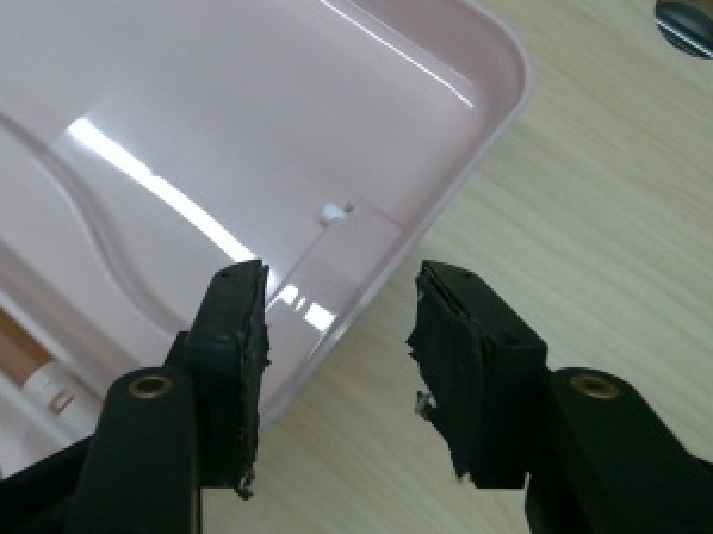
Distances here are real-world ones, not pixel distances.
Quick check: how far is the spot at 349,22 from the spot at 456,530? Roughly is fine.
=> 21 centimeters
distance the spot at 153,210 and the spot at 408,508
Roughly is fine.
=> 17 centimeters
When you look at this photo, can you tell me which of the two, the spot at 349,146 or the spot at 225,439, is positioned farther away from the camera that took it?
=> The spot at 349,146
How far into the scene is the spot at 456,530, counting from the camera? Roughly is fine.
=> 23 centimeters
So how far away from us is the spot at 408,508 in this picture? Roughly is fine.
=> 23 centimeters
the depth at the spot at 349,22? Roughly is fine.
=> 18 centimeters
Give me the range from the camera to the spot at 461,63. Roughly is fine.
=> 18 centimeters
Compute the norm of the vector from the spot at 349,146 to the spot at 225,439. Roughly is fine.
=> 11 centimeters
